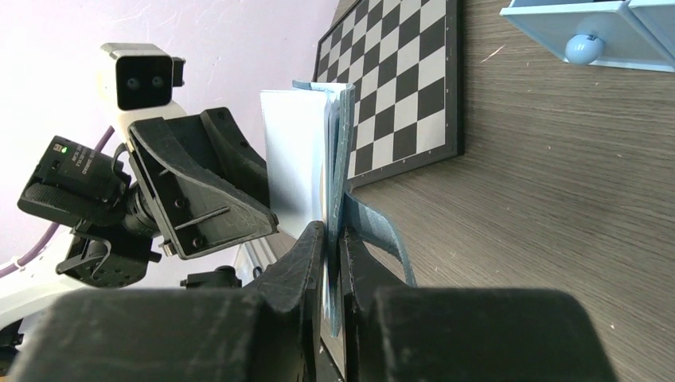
- z offset point 626,210 from point 319,267: 4.3 in
- point 472,274/point 341,182 farther from lens: Point 472,274
- point 213,164 observed depth: 10.4 in
- point 187,153 distance from viewpoint: 9.9 in
- point 626,210 to point 150,68 dist: 12.8 in
